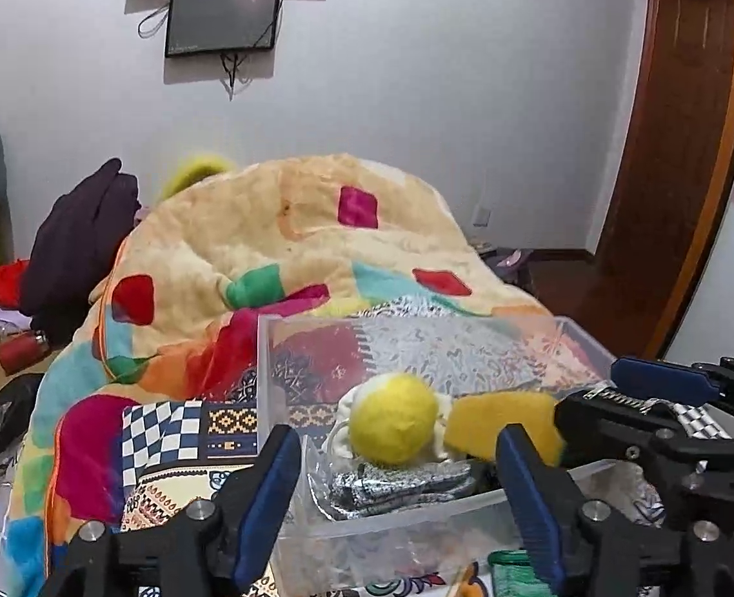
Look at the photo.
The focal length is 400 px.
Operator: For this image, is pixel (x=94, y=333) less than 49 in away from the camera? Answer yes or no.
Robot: Yes.
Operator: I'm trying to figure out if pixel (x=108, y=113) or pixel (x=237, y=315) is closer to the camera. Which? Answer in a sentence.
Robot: In the depth comparison of pixel (x=108, y=113) and pixel (x=237, y=315), the closer one is pixel (x=237, y=315).
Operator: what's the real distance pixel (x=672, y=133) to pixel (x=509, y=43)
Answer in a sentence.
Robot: The 3D distance between pixel (x=672, y=133) and pixel (x=509, y=43) comes to 38.3 in.
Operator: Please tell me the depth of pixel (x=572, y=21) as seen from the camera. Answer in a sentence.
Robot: The estimated depth of pixel (x=572, y=21) from the camera is 56.3 in.
